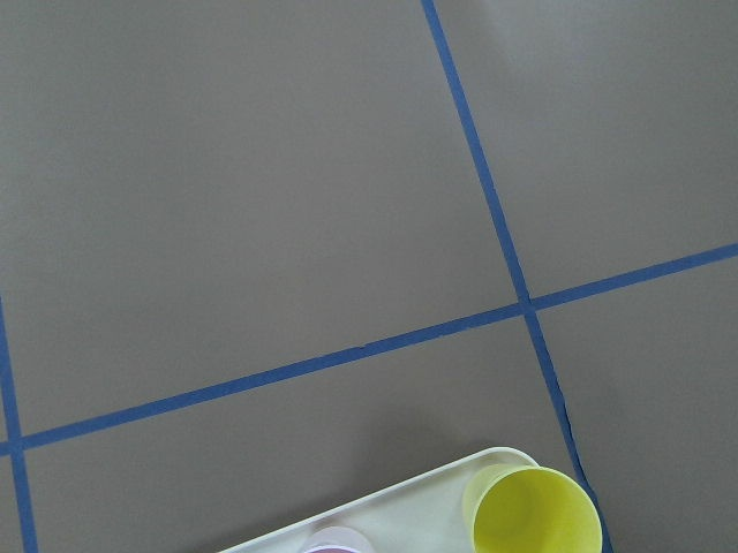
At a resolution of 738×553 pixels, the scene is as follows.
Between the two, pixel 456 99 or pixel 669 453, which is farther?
pixel 456 99

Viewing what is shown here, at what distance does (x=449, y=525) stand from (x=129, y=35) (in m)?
0.48

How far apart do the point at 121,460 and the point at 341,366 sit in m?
0.18

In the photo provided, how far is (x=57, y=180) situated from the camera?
435 mm

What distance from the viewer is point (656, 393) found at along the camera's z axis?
40.9cm

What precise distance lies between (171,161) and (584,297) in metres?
0.35

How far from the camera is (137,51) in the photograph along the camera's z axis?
0.46 m

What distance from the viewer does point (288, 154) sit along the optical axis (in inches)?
17.42

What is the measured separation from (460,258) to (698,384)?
0.20 meters

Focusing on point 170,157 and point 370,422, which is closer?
point 370,422

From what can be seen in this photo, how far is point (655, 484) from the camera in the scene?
0.40 m

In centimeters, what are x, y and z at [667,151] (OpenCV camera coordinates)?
(24.8, -10.7, 44.7)

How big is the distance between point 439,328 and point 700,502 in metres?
0.23

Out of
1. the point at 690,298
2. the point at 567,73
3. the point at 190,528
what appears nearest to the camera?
the point at 190,528

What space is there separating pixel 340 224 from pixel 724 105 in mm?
344

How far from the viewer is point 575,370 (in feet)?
1.35

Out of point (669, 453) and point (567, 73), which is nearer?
point (669, 453)

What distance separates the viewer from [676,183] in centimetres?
44.2

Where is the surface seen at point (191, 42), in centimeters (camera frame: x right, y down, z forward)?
(-15.3, -20.5, 46.1)

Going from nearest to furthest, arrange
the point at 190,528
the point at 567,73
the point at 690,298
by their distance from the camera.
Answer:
the point at 190,528, the point at 690,298, the point at 567,73

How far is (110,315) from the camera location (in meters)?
0.41

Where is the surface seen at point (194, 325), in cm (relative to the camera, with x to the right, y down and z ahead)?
(-13.5, 3.5, 41.5)

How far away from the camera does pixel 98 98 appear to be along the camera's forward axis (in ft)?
1.48
